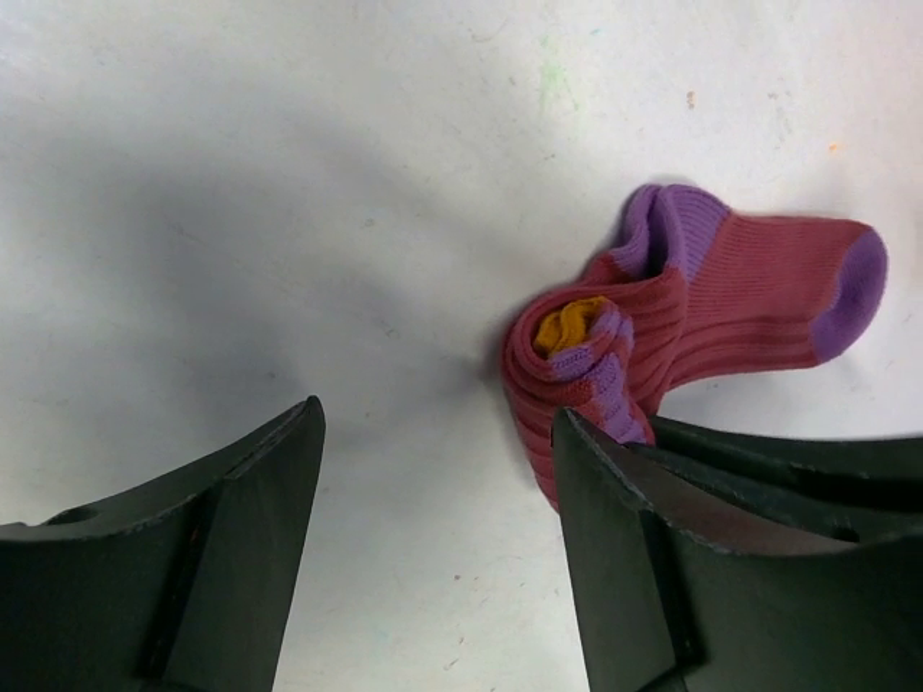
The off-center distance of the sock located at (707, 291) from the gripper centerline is 106 mm to the right.
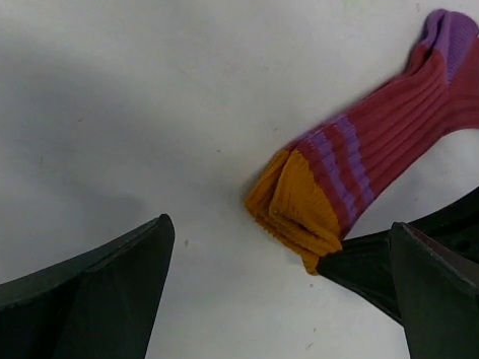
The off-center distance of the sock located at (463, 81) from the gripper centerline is 128 mm to the right.
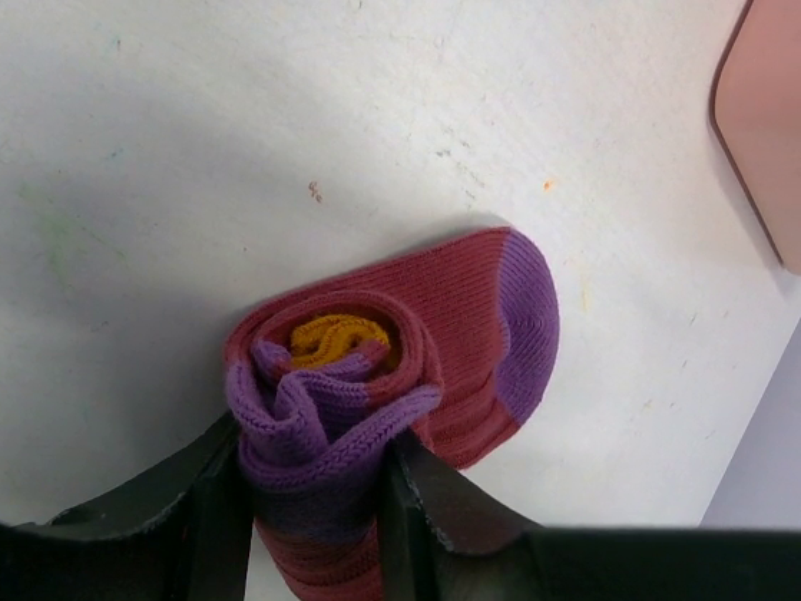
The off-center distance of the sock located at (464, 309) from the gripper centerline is 44 mm to the right.
